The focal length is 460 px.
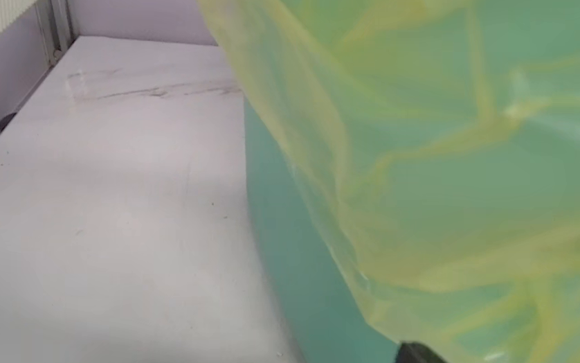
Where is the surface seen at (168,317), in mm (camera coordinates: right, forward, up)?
(-69, 266, -71)

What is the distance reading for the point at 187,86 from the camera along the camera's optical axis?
16.53 inches

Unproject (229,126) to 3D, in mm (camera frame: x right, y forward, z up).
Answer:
(-51, 386, 43)

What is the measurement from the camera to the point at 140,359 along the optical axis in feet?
0.81

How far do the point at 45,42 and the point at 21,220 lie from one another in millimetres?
260

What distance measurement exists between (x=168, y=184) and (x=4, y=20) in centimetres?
17.0

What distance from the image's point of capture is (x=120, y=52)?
458 mm

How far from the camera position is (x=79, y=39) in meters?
0.47

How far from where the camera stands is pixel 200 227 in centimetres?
31.0

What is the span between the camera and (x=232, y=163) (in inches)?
13.94

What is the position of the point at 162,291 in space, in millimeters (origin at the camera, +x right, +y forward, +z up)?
(-76, 276, -60)

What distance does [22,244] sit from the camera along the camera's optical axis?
28.4 centimetres

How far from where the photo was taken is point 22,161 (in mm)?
335

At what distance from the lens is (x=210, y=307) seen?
0.27m
